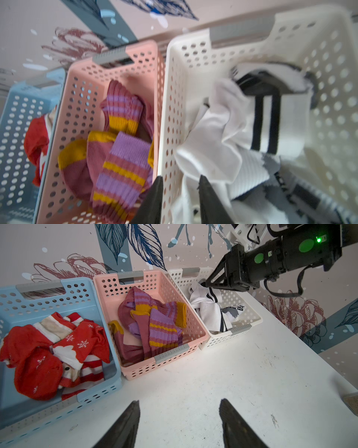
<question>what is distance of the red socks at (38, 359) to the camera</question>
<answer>0.259 m.</answer>
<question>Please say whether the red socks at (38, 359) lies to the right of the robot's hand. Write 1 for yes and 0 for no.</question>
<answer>0</answer>
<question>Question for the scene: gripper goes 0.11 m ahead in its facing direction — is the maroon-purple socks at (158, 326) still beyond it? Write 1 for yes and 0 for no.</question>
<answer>1</answer>
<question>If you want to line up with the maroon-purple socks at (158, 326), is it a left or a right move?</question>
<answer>Left.</answer>
